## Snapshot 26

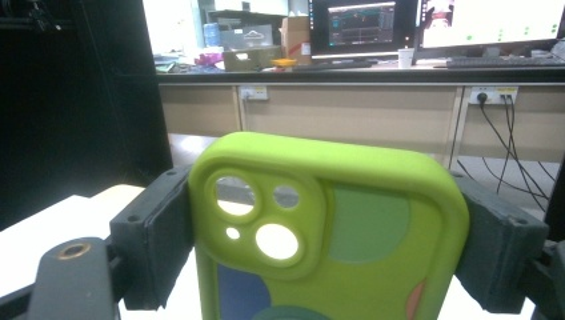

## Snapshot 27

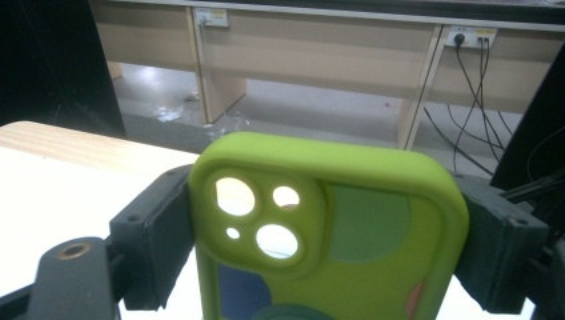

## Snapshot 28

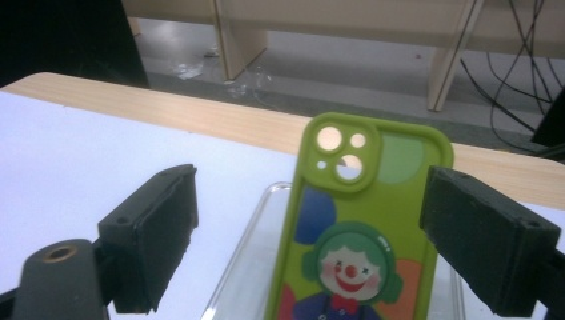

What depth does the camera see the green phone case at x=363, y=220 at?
about 15.8 cm
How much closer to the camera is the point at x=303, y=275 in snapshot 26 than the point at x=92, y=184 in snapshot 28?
19.7 cm
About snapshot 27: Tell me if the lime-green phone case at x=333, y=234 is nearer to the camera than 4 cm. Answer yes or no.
no
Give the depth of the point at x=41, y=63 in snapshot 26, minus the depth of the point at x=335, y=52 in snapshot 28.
-85.6 cm
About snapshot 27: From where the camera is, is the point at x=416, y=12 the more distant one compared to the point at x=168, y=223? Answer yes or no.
yes
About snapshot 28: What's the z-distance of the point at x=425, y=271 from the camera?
about 14.5 cm
